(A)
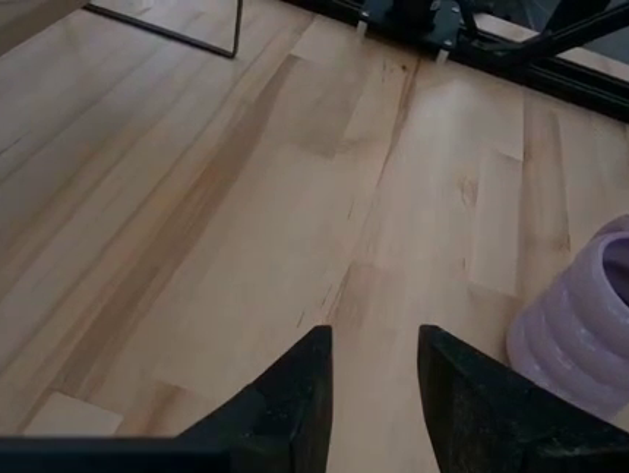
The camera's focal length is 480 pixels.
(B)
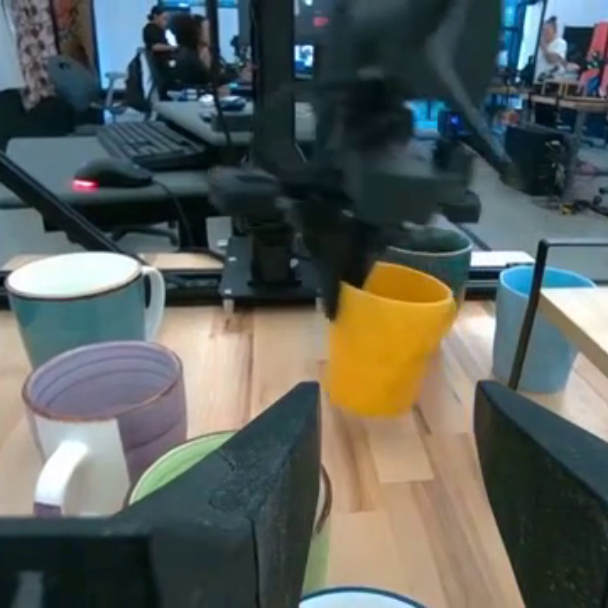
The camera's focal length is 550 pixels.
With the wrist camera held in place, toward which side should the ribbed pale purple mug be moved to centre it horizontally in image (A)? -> left
